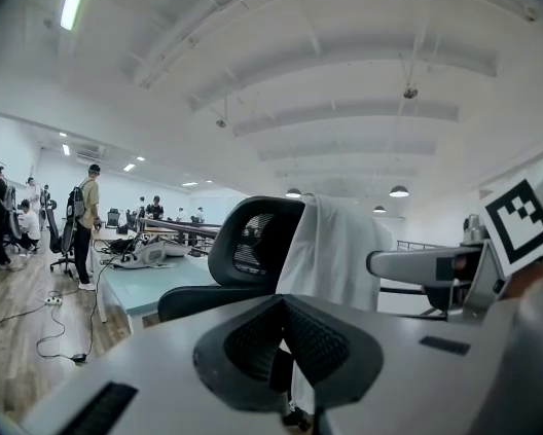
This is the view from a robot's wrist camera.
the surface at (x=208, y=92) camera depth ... 252 cm.
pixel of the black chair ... (x=250, y=244)
